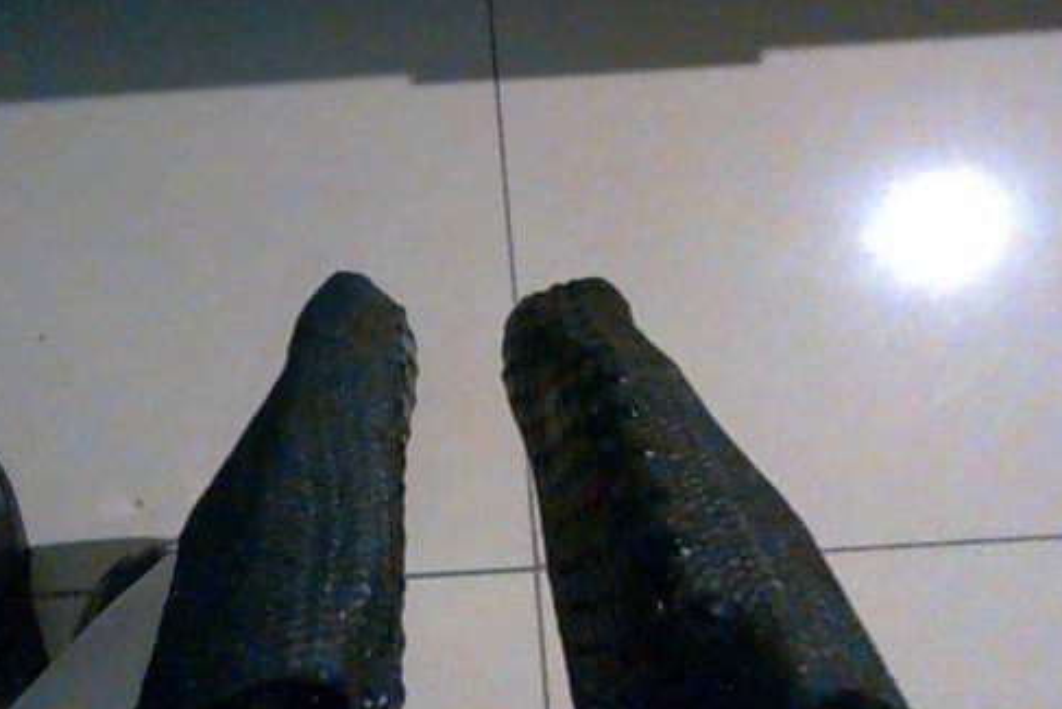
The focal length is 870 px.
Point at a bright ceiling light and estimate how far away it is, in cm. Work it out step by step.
Pixel: (940, 227)
Endpoints: (908, 287), (974, 172)
Apparent size = sqrt((974 - 908)^2 + (287 - 172)^2) = 133 px
Real size ≈ 10.6 cm
Depth = focal length * real size / apparent size = 870 * 10.6 / 133 = 69.3 cm
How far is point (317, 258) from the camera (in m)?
0.67
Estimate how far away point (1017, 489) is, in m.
0.64
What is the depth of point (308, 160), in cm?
68.1
